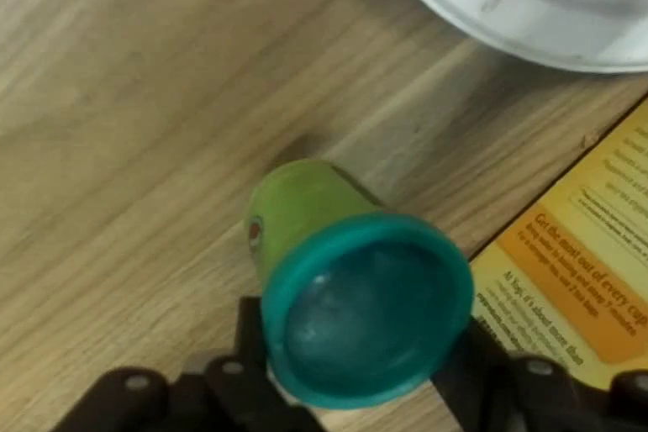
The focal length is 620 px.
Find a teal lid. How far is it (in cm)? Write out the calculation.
Pixel: (370, 315)
Opposite edges: (263, 330), (472, 288)
Size in the image = √((472 - 263)² + (330 - 288)²) = 213 px
Real size ≈ 4.9 cm
Distance from the camera = focal length · real size / size in the image = 620 · 4.9 / 213 = 14.3 cm
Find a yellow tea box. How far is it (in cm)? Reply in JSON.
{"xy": [613, 256], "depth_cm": 18.9}
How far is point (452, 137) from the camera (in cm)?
20.7
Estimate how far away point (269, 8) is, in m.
0.176
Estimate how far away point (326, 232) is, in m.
0.132
